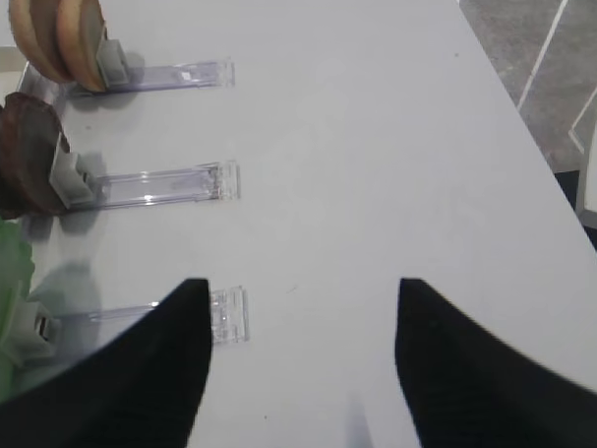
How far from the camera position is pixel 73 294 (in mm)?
324

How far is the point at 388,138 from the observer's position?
420 mm

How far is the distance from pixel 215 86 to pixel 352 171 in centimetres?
16.3

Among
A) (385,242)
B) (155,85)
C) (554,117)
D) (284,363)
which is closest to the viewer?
(284,363)

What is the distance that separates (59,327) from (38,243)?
7.4 centimetres

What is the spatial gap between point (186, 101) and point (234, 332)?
0.23 m

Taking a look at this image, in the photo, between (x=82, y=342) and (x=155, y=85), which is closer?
(x=82, y=342)

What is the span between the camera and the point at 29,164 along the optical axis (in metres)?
0.30

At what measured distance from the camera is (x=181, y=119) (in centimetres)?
42.8

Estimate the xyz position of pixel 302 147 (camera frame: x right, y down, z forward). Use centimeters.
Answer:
(0.3, -6.6, 41.2)

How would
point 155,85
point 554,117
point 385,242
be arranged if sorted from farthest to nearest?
point 554,117
point 155,85
point 385,242

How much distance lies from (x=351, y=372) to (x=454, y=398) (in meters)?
0.22

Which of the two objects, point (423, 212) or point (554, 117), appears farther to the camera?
point (554, 117)

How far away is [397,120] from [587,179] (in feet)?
0.55

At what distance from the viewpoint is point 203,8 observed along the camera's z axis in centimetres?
52.6

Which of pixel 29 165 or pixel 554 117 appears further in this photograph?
pixel 554 117

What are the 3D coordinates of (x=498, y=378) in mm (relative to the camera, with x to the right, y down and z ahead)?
(31, 24, 75)

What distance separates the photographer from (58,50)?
38.1cm

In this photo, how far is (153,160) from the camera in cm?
39.8

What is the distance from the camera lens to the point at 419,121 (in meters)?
0.43

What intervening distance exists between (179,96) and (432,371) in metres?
0.40

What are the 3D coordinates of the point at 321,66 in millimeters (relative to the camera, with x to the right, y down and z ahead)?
(23, -158, 477)

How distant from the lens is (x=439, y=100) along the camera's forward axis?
0.45 metres
